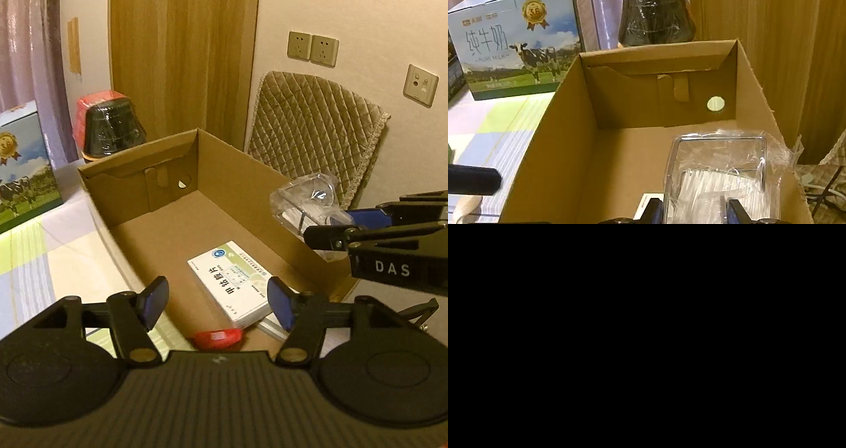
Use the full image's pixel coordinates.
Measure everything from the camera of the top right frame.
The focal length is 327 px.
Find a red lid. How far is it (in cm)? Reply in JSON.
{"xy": [658, 14], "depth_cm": 46.8}
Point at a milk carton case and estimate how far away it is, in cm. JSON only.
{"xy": [520, 41], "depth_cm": 51.2}
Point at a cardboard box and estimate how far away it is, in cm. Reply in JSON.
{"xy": [555, 142], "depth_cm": 32.0}
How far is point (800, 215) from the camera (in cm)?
20.6
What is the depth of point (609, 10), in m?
1.452
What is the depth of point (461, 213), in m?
0.339
